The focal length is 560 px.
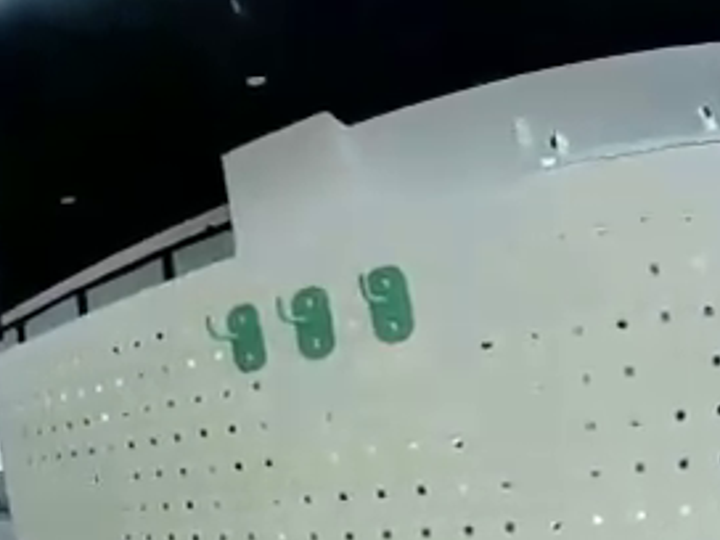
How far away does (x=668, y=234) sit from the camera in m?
0.277

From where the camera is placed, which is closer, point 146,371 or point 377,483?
point 377,483

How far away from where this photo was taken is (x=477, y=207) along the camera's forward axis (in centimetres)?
31.9

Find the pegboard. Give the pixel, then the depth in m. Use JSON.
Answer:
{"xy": [493, 522], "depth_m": 0.288}

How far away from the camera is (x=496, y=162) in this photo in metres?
2.848

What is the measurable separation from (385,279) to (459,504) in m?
0.138

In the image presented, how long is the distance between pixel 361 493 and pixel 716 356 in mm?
226

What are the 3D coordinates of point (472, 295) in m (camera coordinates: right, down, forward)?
(0.063, 0.012, 0.313)

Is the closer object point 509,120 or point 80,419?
point 80,419

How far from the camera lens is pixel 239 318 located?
37.1cm

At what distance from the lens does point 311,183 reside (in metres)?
3.088

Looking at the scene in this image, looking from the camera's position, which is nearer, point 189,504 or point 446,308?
point 446,308

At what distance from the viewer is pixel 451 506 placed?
0.299 m

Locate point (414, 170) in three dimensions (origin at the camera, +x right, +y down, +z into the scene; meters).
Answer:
(0.299, -0.544, 3.006)

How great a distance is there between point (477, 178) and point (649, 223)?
8.742ft

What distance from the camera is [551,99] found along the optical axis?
2.777m

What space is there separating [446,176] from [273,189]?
956 millimetres

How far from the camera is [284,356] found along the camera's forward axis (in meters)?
0.354
